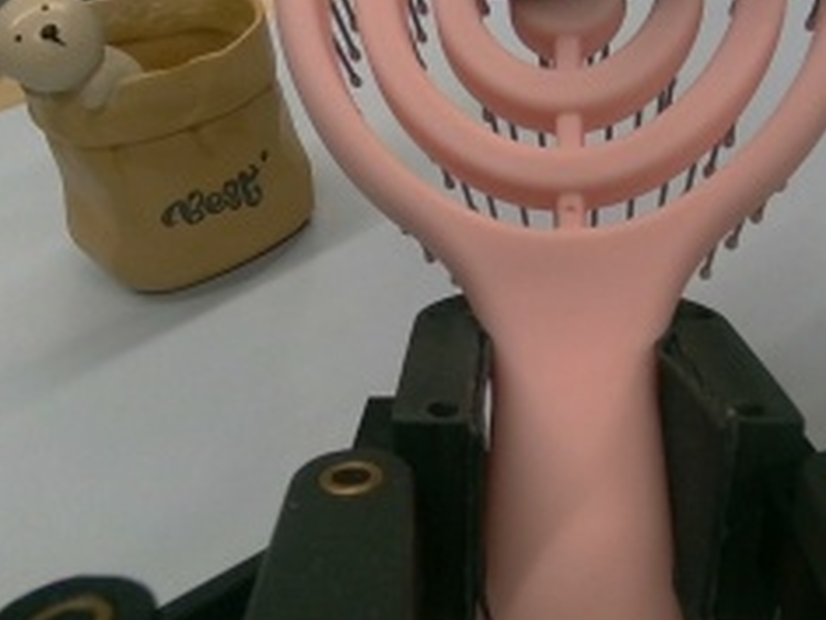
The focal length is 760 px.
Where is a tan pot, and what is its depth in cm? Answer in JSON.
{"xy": [183, 169], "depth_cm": 23.4}
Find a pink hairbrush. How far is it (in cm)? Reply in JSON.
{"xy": [572, 281], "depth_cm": 8.0}
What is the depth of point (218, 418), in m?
0.227
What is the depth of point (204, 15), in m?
0.263
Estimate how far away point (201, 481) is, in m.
0.212
